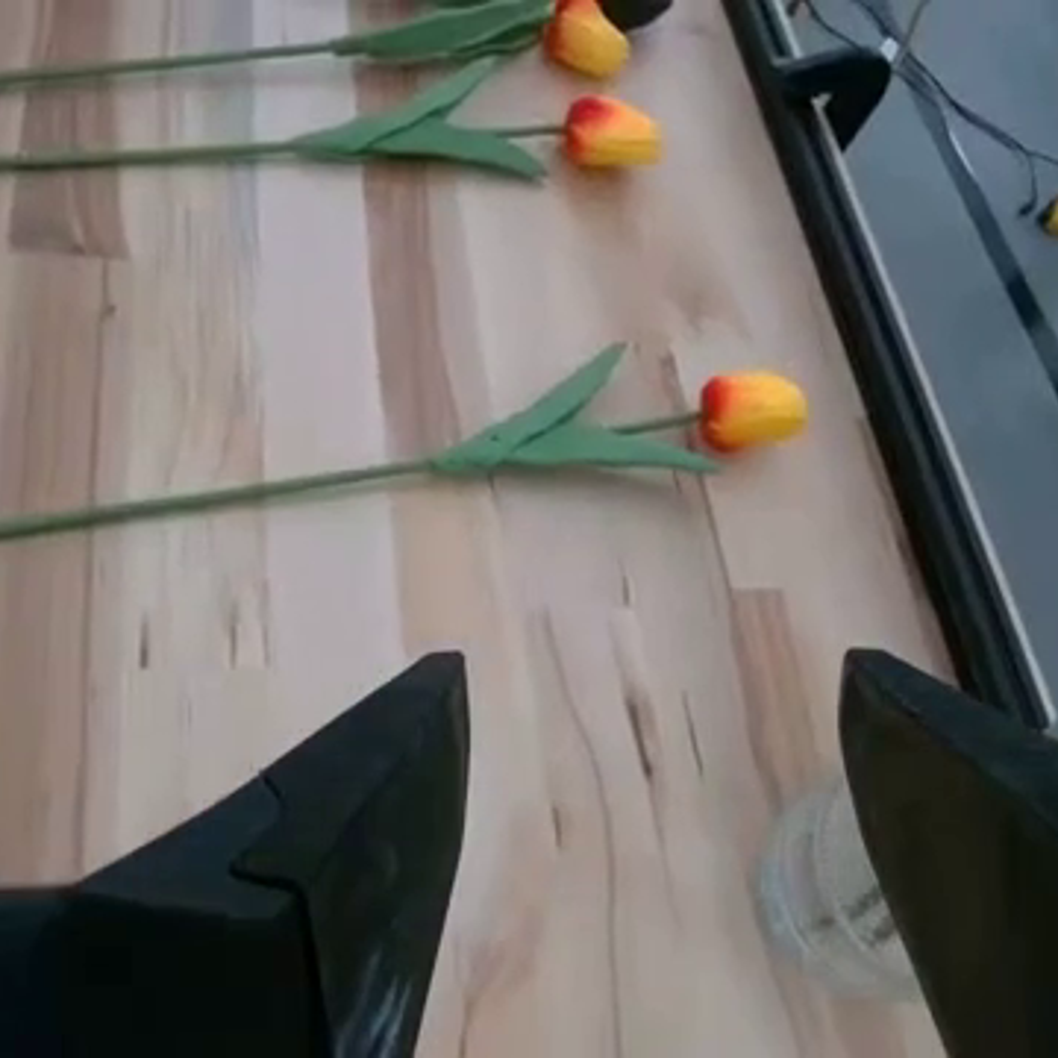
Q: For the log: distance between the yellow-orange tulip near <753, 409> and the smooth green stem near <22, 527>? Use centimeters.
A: approx. 27 cm
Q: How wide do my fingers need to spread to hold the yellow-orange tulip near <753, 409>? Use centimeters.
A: approx. 3 cm
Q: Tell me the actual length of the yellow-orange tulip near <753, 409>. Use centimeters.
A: approx. 4 cm
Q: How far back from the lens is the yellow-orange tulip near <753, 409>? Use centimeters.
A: approx. 39 cm
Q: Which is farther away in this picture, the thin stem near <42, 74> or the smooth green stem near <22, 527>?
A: the thin stem
